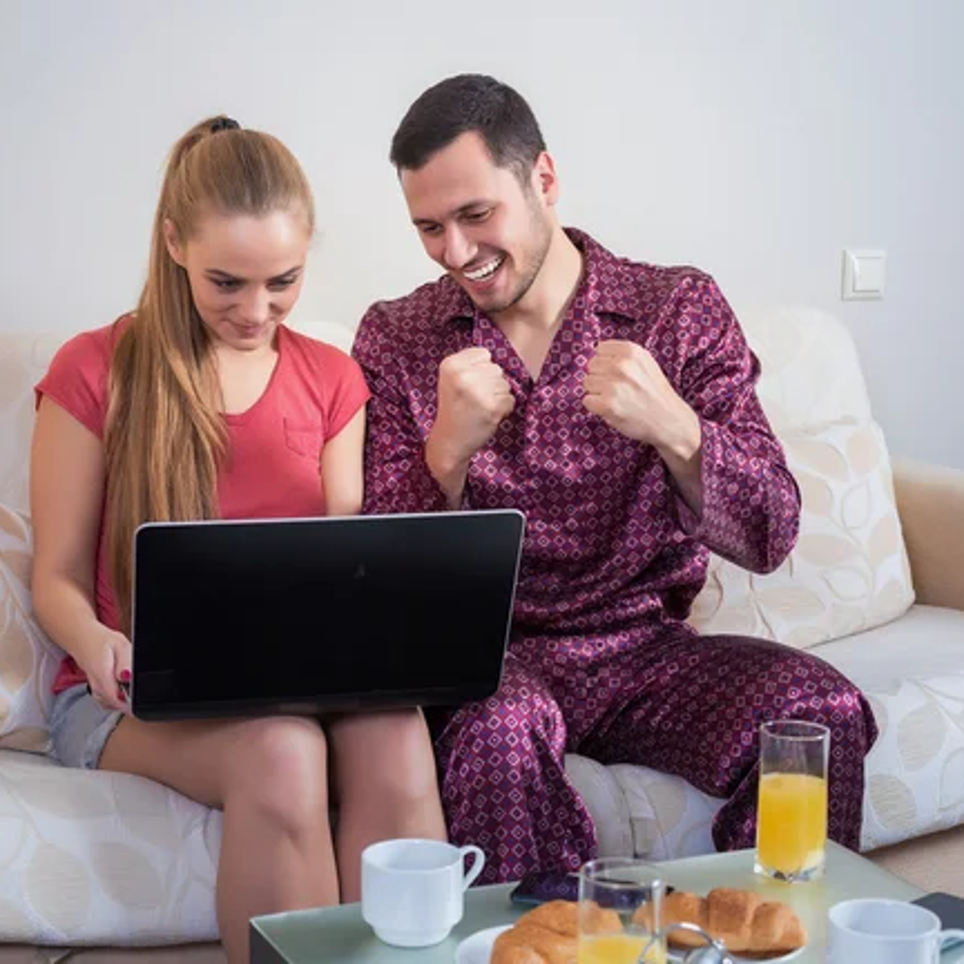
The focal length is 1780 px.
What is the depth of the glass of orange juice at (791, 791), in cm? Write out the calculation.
Edges: (795, 720), (789, 882)
Actual span ~ 13.5 cm
Span in pixels = sqrt((795 - 789)**2 + (882 - 720)**2) = 162 px
Depth = focal length * actual span / span in pixels = 1780 * 13.5 / 162 = 148.3 cm
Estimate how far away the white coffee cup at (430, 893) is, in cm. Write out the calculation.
Edges: (361, 863), (484, 863)
Actual span ~ 9.3 cm
Span in pixels = 484 - 361 = 123 px
Depth = focal length * actual span / span in pixels = 1780 * 9.3 / 123 = 134.6 cm
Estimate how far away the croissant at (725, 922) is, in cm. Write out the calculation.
Edges: (660, 914), (806, 931)
Actual span ~ 11.2 cm
Span in pixels = sqrt((806 - 660)**2 + (931 - 914)**2) = 147 px
Depth = focal length * actual span / span in pixels = 1780 * 11.2 / 147 = 135.6 cm
